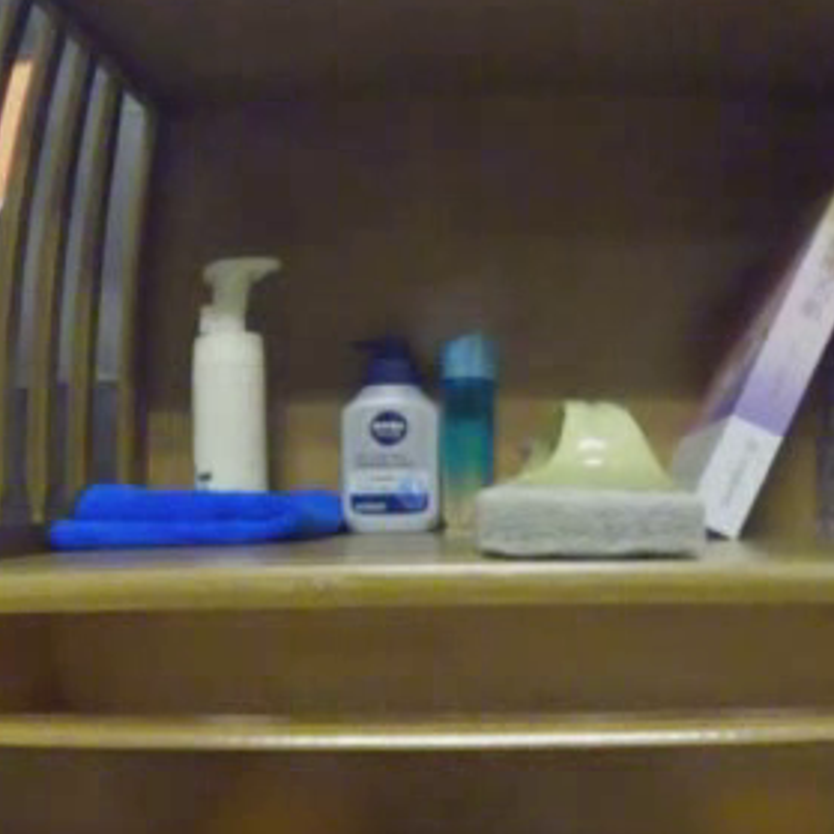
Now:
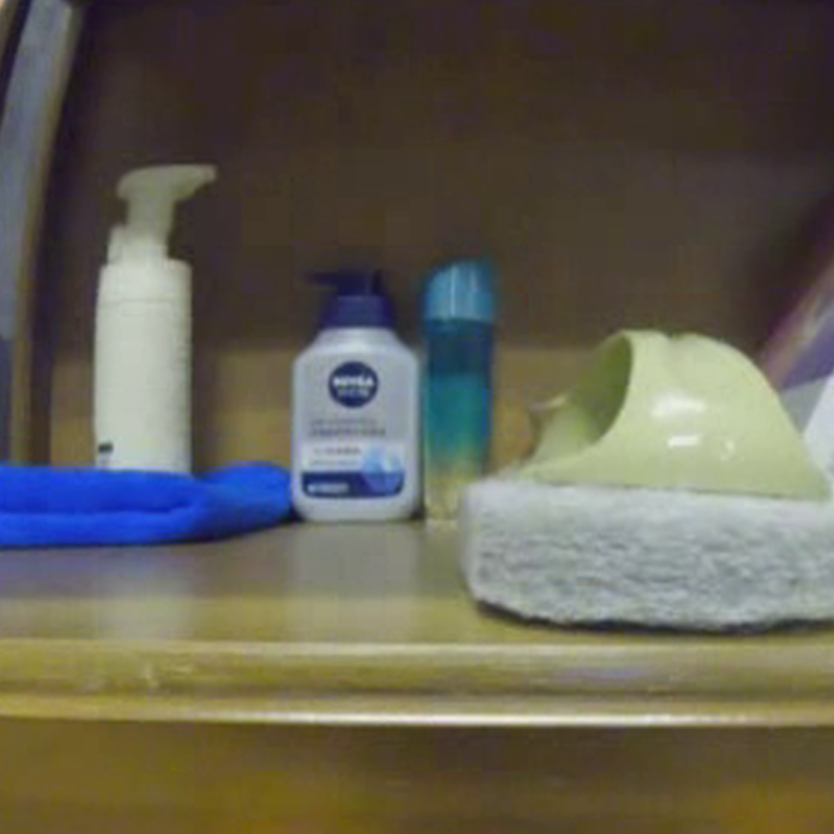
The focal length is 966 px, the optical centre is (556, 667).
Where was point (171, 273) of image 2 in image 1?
[249, 343]
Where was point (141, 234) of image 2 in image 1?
[225, 312]
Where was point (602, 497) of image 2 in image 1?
[546, 496]
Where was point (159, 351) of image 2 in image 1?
[243, 403]
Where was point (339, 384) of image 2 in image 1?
[377, 427]
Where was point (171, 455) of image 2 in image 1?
[255, 481]
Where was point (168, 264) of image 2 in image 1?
[247, 335]
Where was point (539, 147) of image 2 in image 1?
[526, 236]
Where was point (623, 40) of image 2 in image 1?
[590, 143]
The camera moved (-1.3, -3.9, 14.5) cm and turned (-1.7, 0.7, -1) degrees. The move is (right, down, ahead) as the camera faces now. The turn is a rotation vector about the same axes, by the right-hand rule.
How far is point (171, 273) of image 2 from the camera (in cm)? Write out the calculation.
In image 1: (249, 343)
Lens distortion: too large to triangulate
Depth ~ 37.5 cm
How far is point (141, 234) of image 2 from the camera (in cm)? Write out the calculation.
In image 1: (225, 312)
Lens distortion: too large to triangulate
Depth ~ 36.7 cm
